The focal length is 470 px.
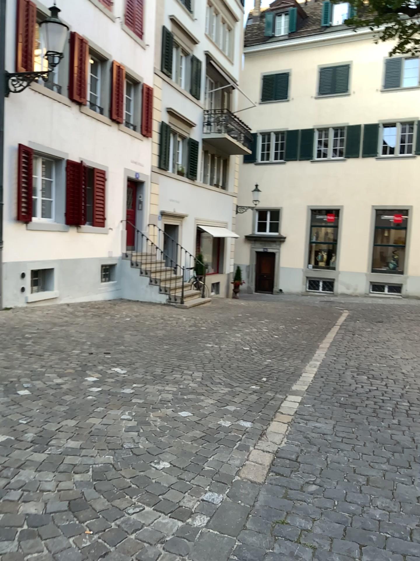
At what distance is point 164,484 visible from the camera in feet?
8.00

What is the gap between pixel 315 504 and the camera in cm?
237

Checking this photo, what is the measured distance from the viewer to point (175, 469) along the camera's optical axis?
2611 millimetres

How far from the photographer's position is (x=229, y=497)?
2379 mm

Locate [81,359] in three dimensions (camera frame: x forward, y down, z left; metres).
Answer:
(4.85, 0.88, 1.33)

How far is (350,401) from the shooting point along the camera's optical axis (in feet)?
13.1

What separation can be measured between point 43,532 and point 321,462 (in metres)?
1.63

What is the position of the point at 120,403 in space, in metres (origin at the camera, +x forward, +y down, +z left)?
(3.62, 0.99, 0.69)

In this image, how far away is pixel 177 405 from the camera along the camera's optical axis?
366 cm

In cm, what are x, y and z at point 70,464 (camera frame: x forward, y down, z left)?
(257, 104, 76)

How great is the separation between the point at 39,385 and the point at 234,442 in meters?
1.79

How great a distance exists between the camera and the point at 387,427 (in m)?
3.42

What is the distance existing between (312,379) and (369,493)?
219cm

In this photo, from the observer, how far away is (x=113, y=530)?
205 cm

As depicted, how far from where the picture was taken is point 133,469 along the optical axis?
8.41 ft
